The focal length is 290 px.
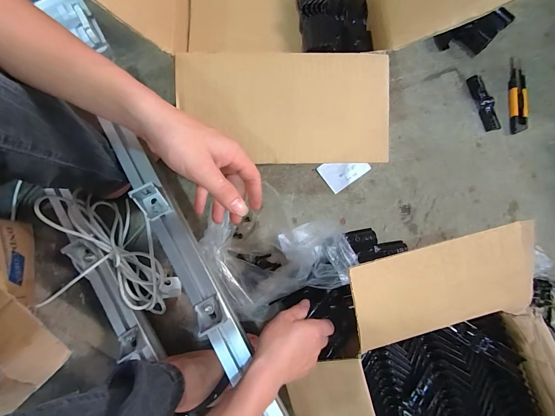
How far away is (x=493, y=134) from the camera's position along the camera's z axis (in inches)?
24.63

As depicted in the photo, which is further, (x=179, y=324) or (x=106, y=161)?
(x=179, y=324)

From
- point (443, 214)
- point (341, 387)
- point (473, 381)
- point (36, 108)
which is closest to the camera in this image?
point (36, 108)

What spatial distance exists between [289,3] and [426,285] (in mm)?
464

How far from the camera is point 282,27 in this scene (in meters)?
0.451

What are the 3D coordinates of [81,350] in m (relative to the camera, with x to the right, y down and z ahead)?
(-0.359, 0.260, 0.527)

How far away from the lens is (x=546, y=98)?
63.8cm

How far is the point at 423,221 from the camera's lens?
58.6 centimetres

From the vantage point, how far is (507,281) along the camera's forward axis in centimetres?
40.7

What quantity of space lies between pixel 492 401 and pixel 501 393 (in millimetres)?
19

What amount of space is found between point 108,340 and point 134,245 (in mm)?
174

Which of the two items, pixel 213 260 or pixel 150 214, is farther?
pixel 213 260

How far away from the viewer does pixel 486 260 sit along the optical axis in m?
0.394

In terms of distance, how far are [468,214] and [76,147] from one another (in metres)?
0.686

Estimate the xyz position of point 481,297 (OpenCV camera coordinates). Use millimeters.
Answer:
(291, 127, 409)

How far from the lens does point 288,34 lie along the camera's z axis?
0.448 meters

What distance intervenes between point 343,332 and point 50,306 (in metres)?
0.544

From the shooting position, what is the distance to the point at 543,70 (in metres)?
0.657

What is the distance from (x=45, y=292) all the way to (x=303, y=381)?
50.2cm

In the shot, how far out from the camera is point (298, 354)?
36.6 centimetres

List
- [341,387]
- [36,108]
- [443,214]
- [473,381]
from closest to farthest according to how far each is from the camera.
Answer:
[36,108], [341,387], [473,381], [443,214]

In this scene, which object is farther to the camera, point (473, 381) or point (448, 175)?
point (448, 175)

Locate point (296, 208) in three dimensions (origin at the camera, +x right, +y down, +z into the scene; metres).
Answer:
(0.040, 0.002, 0.588)
